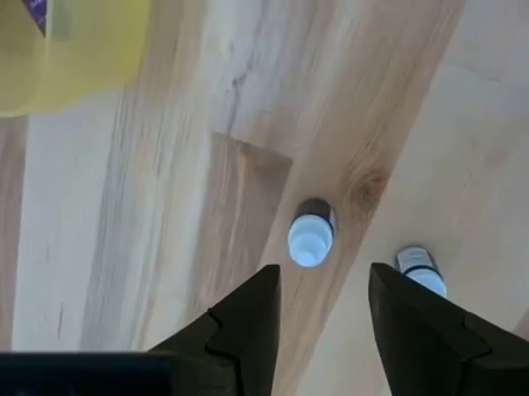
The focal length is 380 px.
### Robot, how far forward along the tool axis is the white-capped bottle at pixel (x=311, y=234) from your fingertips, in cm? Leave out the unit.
4.6

